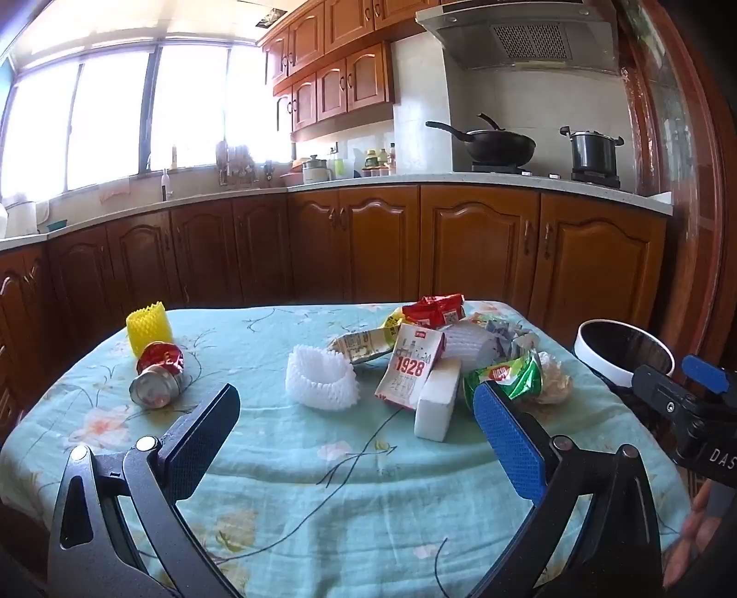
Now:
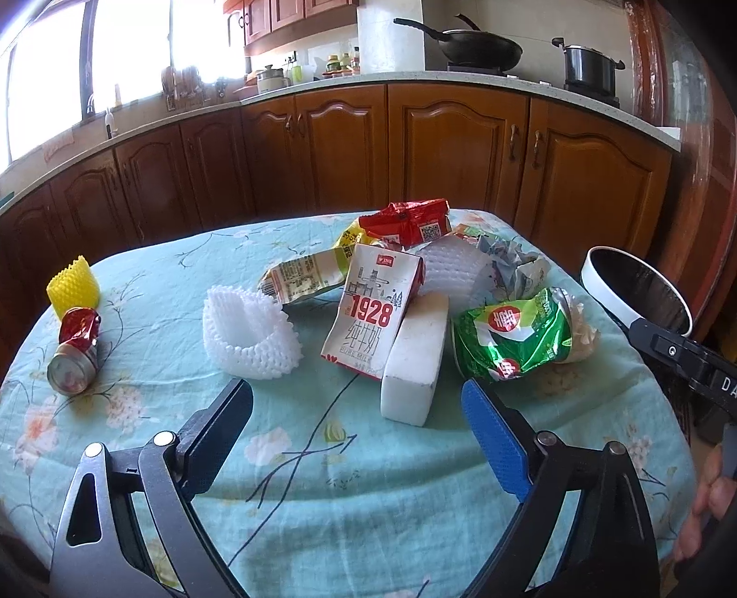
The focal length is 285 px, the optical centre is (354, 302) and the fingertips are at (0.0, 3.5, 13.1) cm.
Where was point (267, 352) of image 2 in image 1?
[340, 389]
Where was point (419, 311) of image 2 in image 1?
[442, 367]
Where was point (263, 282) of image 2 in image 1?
[330, 347]
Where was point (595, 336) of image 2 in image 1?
[569, 381]
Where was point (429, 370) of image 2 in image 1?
[449, 398]
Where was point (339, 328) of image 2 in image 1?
[388, 377]
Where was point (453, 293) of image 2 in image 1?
[465, 358]
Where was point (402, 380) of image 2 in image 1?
[431, 402]
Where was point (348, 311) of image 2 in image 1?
[395, 366]
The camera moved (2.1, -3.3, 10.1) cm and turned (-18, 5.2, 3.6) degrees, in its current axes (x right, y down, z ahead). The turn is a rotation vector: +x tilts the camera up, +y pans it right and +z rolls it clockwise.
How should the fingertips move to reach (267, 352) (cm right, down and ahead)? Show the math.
Same point in image 1: (340, 389)
Lens distortion: small
With the camera's turn undone = (340, 389) rotated by (18, -5.2, -3.6) degrees = (317, 299)
Shift in y = 299 − 352 = -53 px
Pixels from centre = 299 − 302 = -3 px
Depth = (focal length × move down − pixels from centre × move ahead) ÷ shift = (285 × (-3.3) − (-3) × 10.1) ÷ (-53) = (-940.5 − (-30.3)) ÷ (-53) = -910.2 ÷ (-53) = 17.2 cm
Right of the camera ≈ -5.5 cm
Down from the camera ≈ 3.2 cm
Offset = (right, down, depth) − fingertips = (-5.5, 3.2, 17.2) − (0.0, 3.5, 13.1) = (-5.5, -0.3, 4.1) cm
Would the fingertips close on that exact spot? no
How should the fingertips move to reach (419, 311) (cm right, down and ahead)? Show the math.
Same point in image 1: (442, 367)
Lens distortion: too large to triangulate
Depth by eye ≈ 18.1 cm
Right of the camera = (x − centre x) × depth ÷ focal length = (419 − 354) × 18.1 ÷ 285 = 4.1 cm
Down from the camera = (y − centre y) × depth ÷ focal length = (311 − 302) × 18.1 ÷ 285 = 0.6 cm
Offset = (right, down, depth) − fingertips = (4.1, 0.6, 18.1) − (0.0, 3.5, 13.1) = (4.1, -2.9, 5.0) cm
Would the fingertips close on that exact spot? no
